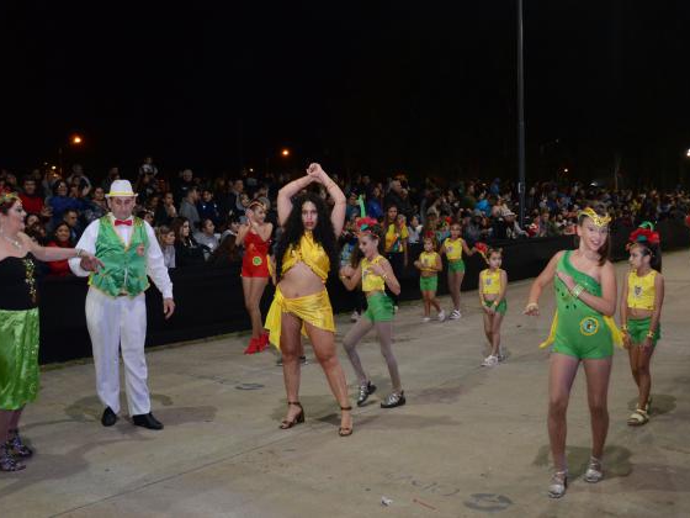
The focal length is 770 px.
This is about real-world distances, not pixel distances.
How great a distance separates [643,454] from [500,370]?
299cm

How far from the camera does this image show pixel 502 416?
6.65 m

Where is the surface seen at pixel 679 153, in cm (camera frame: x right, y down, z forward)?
(2154, -679, 4835)

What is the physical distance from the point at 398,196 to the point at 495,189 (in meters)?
6.64

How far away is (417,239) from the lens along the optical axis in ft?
56.0

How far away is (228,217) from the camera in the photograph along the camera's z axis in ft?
49.0

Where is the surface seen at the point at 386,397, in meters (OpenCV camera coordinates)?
(0.40, 1.33, 7.36)

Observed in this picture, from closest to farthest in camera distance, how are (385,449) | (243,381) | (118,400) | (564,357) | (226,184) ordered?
(564,357) < (385,449) < (118,400) < (243,381) < (226,184)

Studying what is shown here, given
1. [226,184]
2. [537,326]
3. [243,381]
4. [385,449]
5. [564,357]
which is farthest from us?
[226,184]

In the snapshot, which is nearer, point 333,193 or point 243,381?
point 333,193

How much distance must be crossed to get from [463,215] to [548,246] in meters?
2.67

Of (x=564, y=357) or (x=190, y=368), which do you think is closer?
(x=564, y=357)

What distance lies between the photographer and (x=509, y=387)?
25.2 ft

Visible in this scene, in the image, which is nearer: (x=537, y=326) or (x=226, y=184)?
(x=537, y=326)

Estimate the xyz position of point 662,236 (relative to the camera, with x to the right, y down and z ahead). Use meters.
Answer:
(10.64, -0.77, 25.20)

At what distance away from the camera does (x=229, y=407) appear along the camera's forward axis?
286 inches

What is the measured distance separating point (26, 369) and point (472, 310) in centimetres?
898

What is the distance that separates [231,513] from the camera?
4.69 metres

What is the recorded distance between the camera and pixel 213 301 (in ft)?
36.9

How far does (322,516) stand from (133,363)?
2646 millimetres

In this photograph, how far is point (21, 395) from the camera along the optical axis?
223 inches

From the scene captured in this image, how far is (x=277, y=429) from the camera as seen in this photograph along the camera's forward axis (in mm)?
6444

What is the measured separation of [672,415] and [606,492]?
2.11 metres
